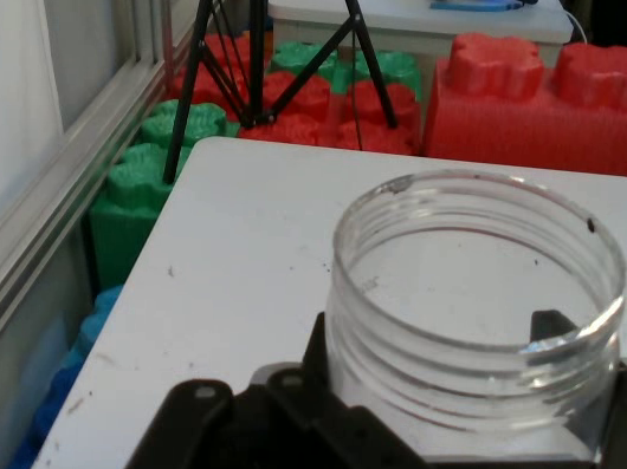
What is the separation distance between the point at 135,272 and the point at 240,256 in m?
0.109

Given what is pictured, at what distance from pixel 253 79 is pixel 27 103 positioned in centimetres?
31.7

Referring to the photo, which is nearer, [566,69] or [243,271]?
[243,271]

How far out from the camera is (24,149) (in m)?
0.910

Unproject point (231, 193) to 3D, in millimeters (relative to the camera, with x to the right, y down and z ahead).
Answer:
(-98, -50, 852)

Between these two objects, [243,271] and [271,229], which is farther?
[271,229]

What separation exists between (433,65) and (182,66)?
0.504 metres

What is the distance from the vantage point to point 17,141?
890mm

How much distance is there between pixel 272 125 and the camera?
109.9 centimetres

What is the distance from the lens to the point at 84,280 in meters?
1.164

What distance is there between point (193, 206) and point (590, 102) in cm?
54.1

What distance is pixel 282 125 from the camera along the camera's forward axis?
1.101 m

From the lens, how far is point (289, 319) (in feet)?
2.230

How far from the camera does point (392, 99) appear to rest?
3.949ft

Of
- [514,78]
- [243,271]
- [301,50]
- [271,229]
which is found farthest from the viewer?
[301,50]

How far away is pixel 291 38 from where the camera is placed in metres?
1.426

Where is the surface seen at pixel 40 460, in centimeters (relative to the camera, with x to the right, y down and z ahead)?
(-20.3, 16.9, 53.9)

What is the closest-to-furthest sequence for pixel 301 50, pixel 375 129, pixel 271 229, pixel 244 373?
pixel 244 373, pixel 271 229, pixel 375 129, pixel 301 50

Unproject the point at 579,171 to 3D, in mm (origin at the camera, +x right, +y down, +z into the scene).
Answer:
(365, -87, 993)

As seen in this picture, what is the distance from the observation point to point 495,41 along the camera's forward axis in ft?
3.307

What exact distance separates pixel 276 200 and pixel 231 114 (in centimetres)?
36.4

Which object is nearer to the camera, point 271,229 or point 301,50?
point 271,229

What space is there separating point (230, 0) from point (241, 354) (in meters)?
1.309
